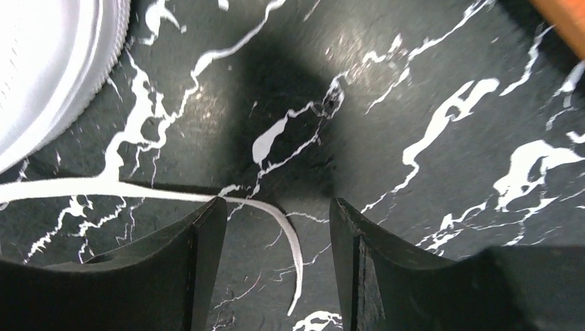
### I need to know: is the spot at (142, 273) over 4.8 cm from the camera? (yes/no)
yes

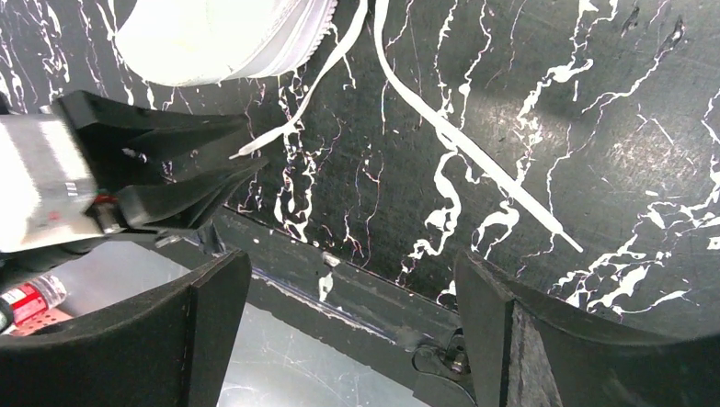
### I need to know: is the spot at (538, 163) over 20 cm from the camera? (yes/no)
yes

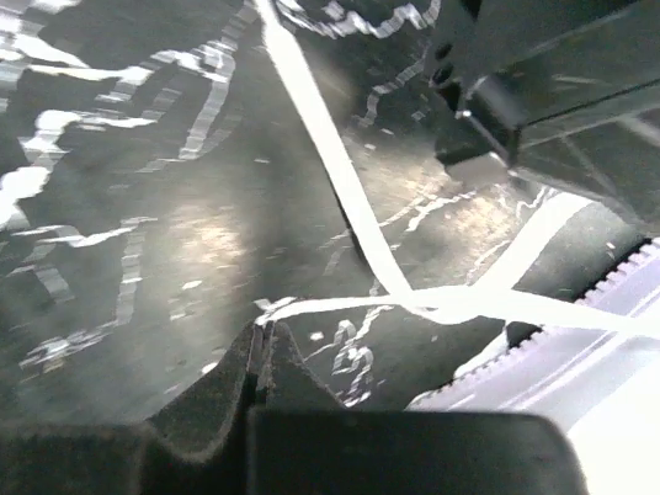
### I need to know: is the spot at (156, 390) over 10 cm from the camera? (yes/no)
yes

